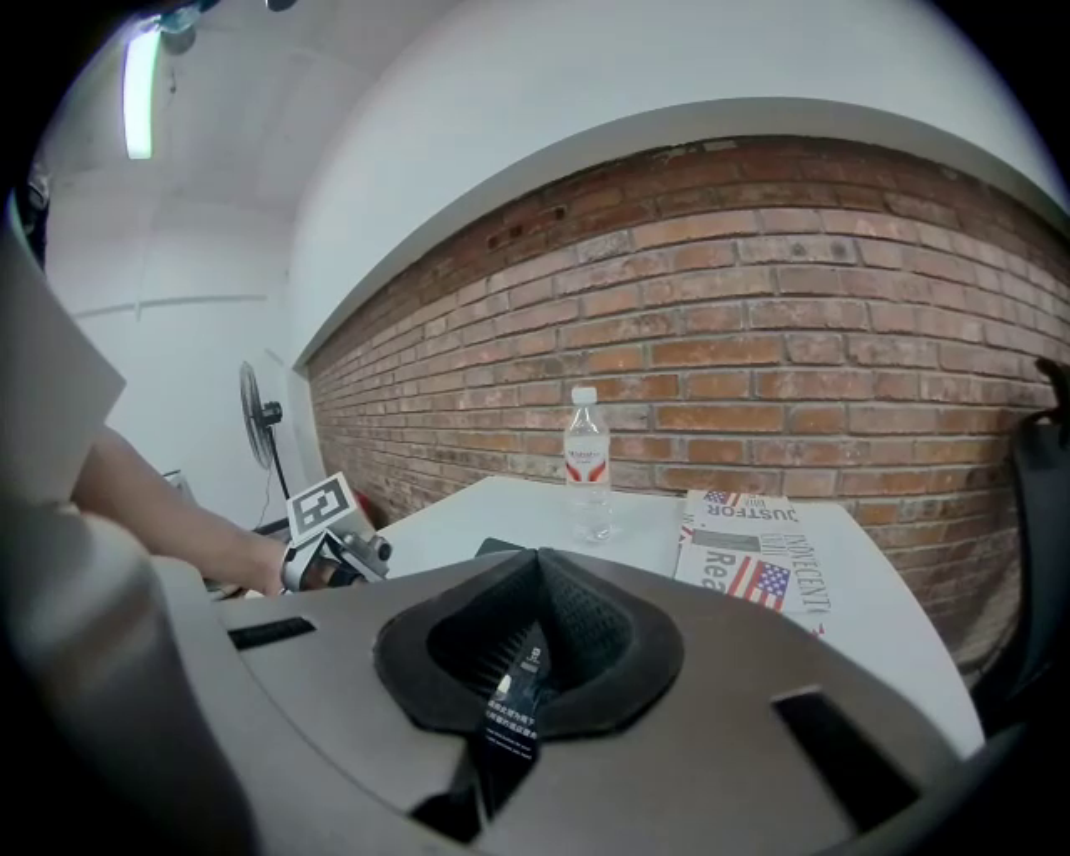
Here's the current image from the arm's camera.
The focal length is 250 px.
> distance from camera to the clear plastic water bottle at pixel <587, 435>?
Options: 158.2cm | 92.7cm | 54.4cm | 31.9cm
31.9cm
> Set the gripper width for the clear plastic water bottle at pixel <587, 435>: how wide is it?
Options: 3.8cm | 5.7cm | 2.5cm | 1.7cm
5.7cm
